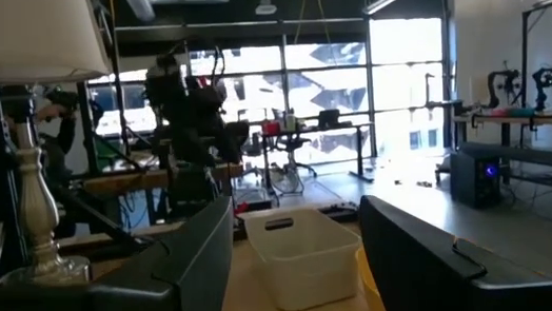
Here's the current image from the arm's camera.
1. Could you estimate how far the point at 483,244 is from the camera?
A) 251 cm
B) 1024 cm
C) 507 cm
A)
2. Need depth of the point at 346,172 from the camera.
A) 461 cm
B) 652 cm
A)
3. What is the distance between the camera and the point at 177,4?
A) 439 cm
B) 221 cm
A)
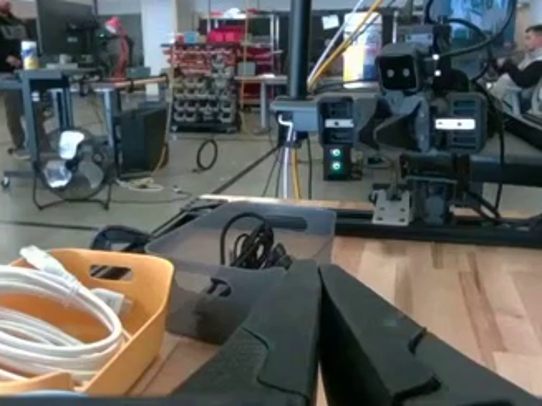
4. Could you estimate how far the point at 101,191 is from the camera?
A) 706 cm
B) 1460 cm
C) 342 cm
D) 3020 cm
C)
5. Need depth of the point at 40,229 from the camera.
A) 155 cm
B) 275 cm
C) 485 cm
B)
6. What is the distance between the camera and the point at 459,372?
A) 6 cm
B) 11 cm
A)
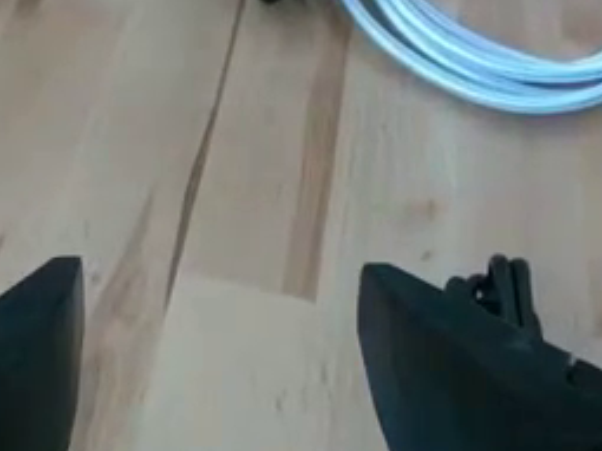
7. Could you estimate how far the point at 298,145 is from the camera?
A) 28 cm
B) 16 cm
A)
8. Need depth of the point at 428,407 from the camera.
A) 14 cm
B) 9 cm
B)
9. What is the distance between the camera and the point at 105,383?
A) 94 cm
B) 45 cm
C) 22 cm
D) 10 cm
C)
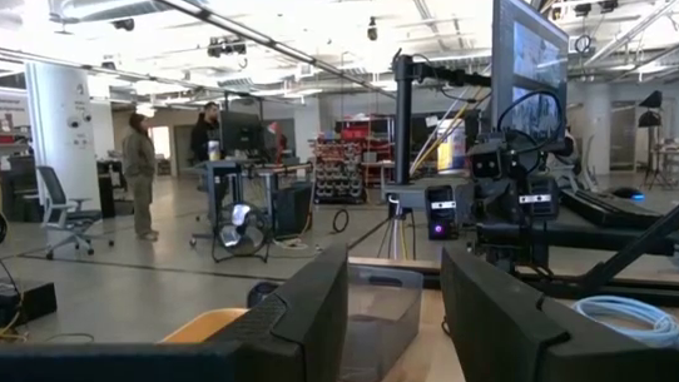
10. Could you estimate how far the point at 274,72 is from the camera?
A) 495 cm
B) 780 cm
A)
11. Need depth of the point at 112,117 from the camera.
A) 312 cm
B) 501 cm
B)
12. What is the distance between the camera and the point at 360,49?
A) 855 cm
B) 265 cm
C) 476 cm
C)
